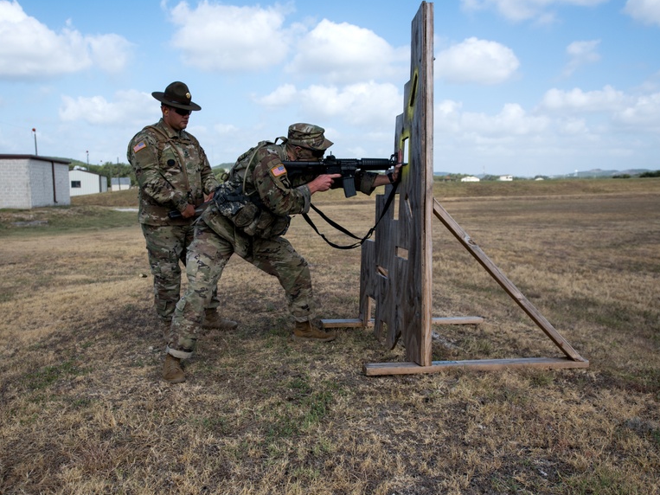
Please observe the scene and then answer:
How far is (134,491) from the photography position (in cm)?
264

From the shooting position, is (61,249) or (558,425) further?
(61,249)

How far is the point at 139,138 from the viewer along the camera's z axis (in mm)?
4762

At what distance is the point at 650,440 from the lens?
3.16 m

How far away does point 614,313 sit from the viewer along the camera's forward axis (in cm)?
639

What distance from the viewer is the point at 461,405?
3.63 m

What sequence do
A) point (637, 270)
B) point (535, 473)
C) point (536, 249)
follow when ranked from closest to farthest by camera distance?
point (535, 473) → point (637, 270) → point (536, 249)

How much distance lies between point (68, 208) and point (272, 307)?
25.2 meters

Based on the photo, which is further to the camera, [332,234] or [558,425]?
[332,234]

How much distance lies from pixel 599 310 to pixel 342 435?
476 cm

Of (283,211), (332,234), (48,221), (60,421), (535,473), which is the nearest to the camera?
(535,473)

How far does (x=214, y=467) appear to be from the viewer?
2.85 metres

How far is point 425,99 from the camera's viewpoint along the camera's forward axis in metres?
3.82

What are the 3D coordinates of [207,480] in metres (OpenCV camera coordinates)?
(-0.67, 1.26, 2.74)

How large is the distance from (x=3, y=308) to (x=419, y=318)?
18.3 ft

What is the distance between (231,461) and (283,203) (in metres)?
2.10

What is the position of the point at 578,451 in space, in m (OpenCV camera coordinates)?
(1.46, 1.20, 3.05)

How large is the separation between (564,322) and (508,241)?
7753 mm

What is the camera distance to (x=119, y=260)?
443 inches

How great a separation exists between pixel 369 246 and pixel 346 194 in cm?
98

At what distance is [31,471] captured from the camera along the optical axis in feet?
9.23

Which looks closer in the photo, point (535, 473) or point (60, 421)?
point (535, 473)

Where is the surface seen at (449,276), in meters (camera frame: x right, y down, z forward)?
(2.07, 0.50, 8.87)
